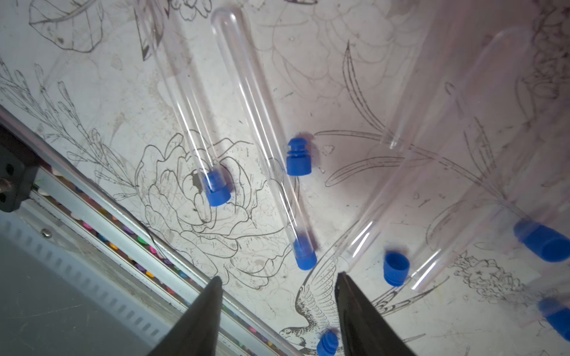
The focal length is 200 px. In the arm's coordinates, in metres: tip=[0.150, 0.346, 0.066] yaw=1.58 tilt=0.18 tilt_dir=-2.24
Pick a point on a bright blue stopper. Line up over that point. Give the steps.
Bright blue stopper: at (217, 193)
Where the gripper would land: (292, 218)
Error right in the picture ≈ -0.051 m
Error up in the picture ≈ 0.022 m
Picture right, in the arm's axes = (cos(yaw), sin(yaw)) = (cos(1.58), sin(1.58)) = (-0.009, 1.000)
Picture up, in the arm's axes = (-sin(yaw), cos(yaw)) = (-1.000, -0.009)
Move = error right * picture right + error up * picture up = -0.051 * (-0.009, 1.000) + 0.022 * (-1.000, -0.009) = (-0.022, -0.051) m
Goal = tip + move = (0.150, 0.346) + (-0.022, -0.051) = (0.128, 0.295) m
Distance to move = sqrt((-0.022)^2 + (-0.051)^2) = 0.056 m
Already lined up (within 0.02 m)? 0.056 >= 0.02, so no
